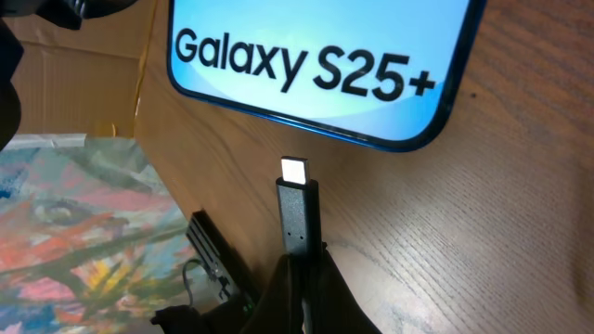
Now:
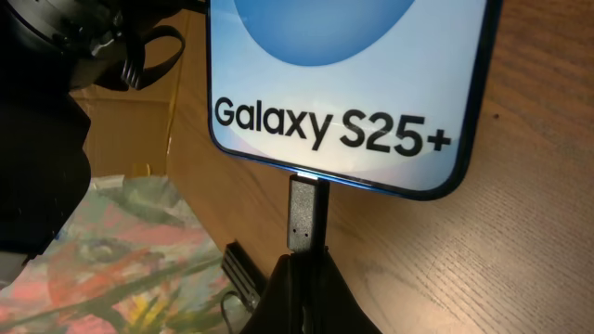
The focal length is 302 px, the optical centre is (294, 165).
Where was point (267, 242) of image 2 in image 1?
[235, 212]
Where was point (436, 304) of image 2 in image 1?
[395, 279]
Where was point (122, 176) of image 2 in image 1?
[83, 135]
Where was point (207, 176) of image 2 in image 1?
[176, 141]
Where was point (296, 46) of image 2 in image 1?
moved
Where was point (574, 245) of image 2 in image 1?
[530, 227]
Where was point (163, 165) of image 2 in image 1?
[131, 128]
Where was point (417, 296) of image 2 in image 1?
[378, 270]
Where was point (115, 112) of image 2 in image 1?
[77, 64]
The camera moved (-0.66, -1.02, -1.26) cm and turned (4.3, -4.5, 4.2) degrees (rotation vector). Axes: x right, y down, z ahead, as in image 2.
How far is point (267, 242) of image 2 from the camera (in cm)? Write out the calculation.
In image 1: (235, 212)
Lens distortion: small
Without the rotation = (235, 212) rotated by (-4.3, 4.5, -4.2) degrees = (263, 238)
Parallax in x = 263 - 267 = -4 px, too small to triangulate
Depth ≈ 50.7 cm
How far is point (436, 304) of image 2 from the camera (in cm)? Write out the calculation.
In image 1: (395, 279)
Lens distortion: small
Without the rotation = (395, 279) rotated by (-4.3, 4.5, -4.2) degrees = (435, 301)
Parallax in y = 301 - 304 = -3 px, too small to triangulate
Depth ≈ 30.9 cm
